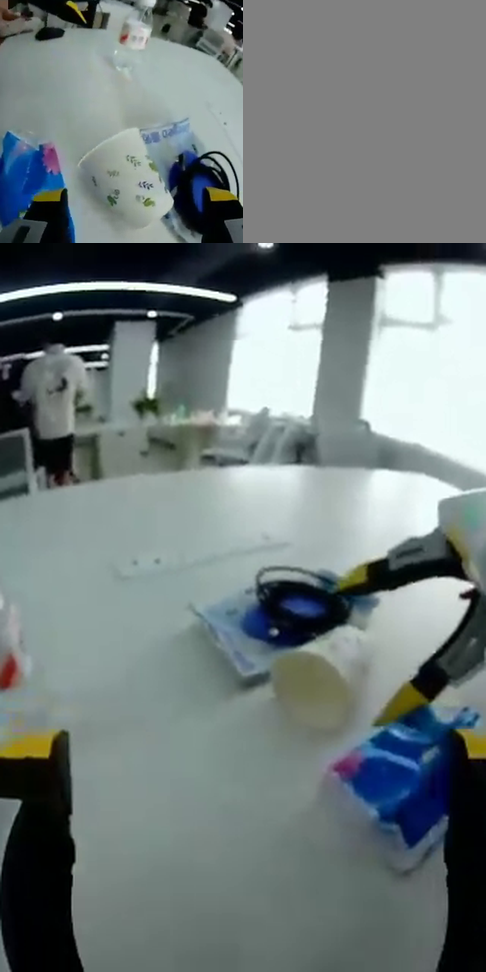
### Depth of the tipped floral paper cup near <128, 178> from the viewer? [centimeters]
Roughly 11 cm

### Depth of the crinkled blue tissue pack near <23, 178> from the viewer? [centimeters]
Roughly 11 cm

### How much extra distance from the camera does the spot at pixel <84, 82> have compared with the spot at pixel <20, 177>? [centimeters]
Roughly 14 cm

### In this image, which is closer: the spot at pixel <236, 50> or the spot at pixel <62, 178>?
The spot at pixel <62, 178>

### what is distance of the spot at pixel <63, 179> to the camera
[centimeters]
Roughly 14 cm

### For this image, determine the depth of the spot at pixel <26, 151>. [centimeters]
Roughly 13 cm

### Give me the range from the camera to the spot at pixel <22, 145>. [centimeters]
Roughly 13 cm

